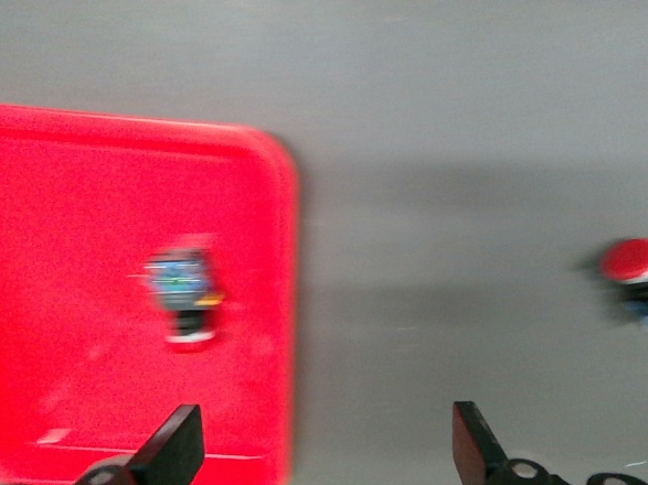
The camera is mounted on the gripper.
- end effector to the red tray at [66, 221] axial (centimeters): 16
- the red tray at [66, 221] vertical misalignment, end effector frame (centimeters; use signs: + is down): -8
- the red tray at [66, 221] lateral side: left
